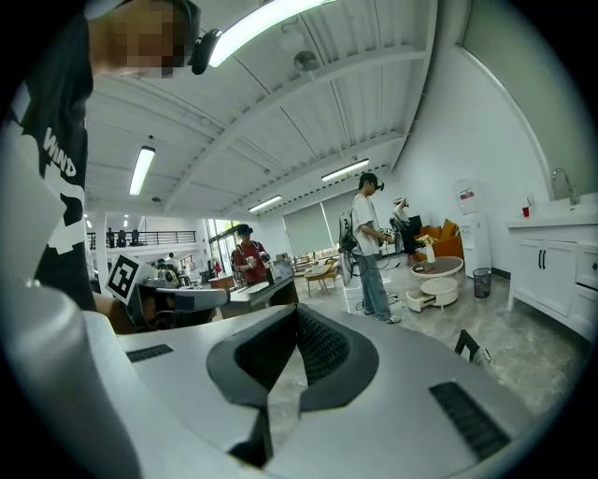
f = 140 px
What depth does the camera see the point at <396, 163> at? 3443 millimeters, roughly.
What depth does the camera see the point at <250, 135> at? 1922 millimeters, roughly.
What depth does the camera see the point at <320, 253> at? 4811 millimeters, roughly.
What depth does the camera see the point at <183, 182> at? 2132 millimeters, roughly.
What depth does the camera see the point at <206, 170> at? 2387 millimeters, roughly.
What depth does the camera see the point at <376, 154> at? 3266 millimeters, roughly.
